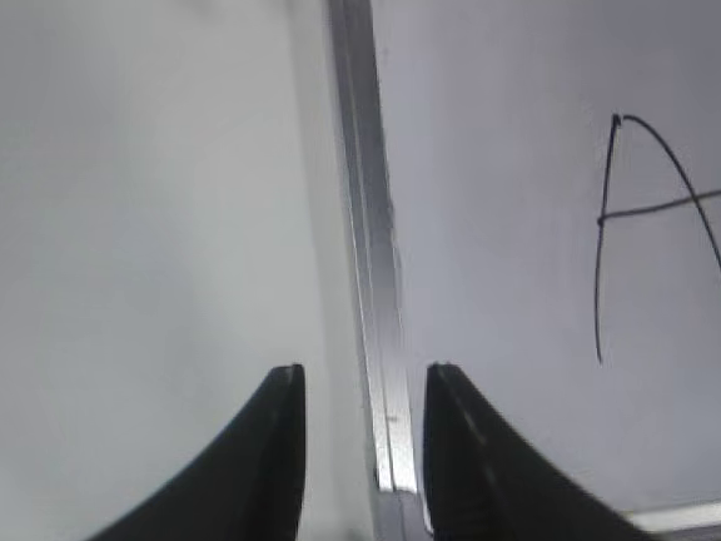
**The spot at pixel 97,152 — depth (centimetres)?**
26.6 centimetres

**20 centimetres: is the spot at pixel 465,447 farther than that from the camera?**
no

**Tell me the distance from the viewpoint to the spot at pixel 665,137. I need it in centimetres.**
28.0 centimetres

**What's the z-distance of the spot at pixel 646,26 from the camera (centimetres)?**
27.1 centimetres

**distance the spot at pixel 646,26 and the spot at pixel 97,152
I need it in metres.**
0.246 metres

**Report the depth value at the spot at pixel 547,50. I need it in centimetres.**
27.0 centimetres

